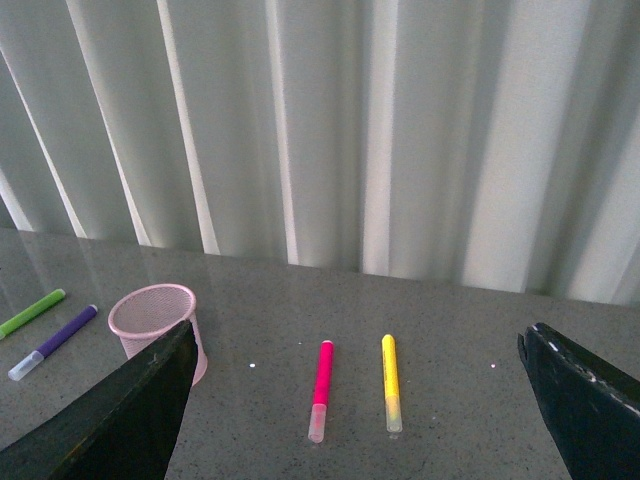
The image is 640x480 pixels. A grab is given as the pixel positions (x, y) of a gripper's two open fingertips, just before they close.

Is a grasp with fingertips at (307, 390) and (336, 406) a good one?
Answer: Yes

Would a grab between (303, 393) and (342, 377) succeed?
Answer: Yes

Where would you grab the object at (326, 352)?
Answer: [[307, 384], [338, 387]]

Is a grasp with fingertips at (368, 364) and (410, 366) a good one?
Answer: Yes

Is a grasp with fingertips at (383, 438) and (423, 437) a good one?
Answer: No

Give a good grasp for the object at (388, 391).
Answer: [[375, 376], [405, 378]]

